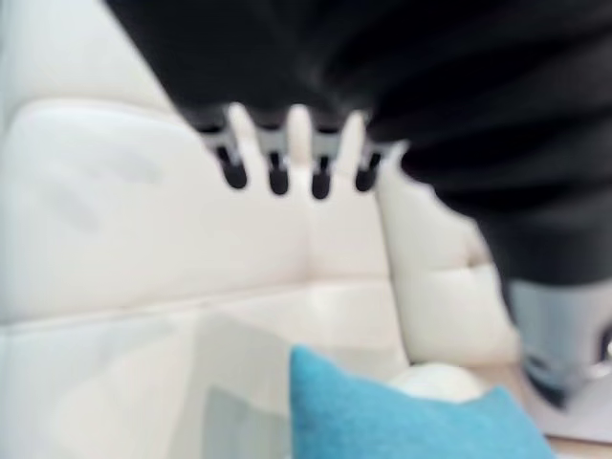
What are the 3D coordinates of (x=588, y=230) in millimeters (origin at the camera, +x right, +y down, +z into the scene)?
(73, -2, 76)

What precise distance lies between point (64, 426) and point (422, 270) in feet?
1.884

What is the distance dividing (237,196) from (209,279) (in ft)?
0.358

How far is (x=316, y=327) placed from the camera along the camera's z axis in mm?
413

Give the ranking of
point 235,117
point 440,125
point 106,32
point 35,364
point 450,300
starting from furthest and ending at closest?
point 450,300 → point 235,117 → point 106,32 → point 35,364 → point 440,125

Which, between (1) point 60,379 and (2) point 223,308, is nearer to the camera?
(1) point 60,379

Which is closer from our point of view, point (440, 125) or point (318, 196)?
point (440, 125)

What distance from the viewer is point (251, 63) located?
0.208 ft

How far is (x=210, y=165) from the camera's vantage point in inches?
13.18

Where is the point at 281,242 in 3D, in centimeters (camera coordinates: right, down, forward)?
(-4.4, 0.4, 39.7)

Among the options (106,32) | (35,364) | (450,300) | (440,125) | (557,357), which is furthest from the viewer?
(450,300)

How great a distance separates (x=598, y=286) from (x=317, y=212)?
39.5 centimetres

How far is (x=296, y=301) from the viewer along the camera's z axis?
395mm

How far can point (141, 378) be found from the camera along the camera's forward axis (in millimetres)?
238

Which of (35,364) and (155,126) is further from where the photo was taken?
(155,126)

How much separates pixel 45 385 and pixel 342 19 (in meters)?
0.277

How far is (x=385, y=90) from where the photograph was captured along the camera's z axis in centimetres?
5.8

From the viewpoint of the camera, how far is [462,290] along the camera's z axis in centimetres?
58.0

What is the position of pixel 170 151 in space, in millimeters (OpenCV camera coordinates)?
(-149, -92, 301)

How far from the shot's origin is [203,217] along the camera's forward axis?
31.4 centimetres

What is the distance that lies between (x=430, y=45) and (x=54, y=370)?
28.2 centimetres

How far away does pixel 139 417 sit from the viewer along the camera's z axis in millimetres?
230

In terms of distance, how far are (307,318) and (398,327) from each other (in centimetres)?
27.7
